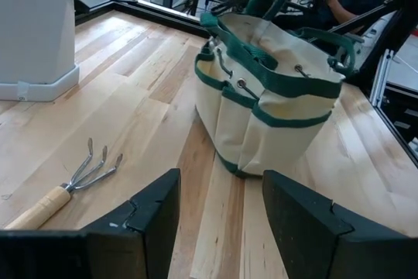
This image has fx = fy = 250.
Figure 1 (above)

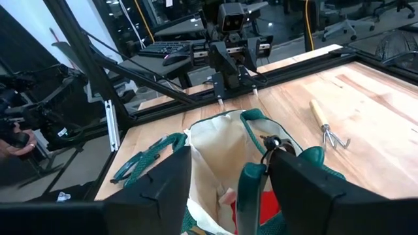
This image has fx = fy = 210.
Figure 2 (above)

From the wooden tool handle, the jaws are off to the left as seen in the photo.
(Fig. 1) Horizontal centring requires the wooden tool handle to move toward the right.
